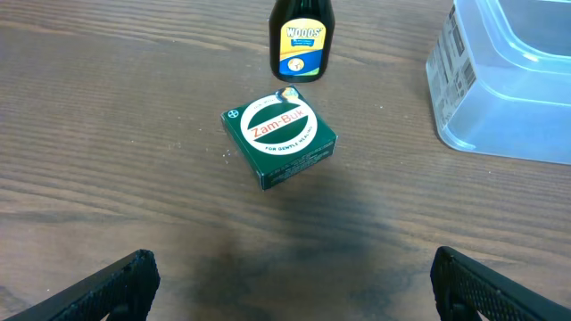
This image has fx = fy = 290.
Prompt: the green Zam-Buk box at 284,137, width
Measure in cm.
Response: 6.2 centimeters

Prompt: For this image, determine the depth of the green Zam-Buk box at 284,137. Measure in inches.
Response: 8.2 inches

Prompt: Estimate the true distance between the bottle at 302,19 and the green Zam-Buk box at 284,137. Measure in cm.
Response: 9.2 centimeters

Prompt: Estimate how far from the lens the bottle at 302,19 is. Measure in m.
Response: 0.219 meters

